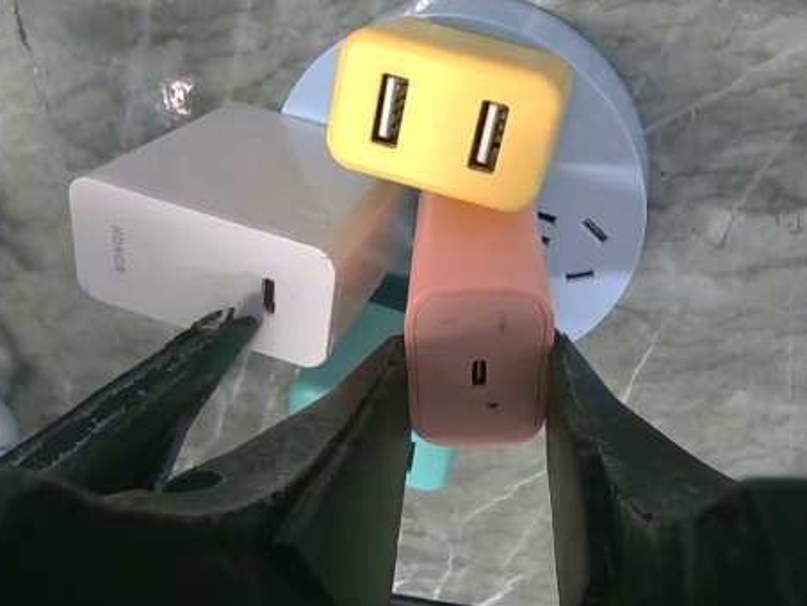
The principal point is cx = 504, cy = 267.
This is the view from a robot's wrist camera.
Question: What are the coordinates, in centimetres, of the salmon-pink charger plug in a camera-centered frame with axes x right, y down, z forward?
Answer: [-0.4, 0.7, 12.5]

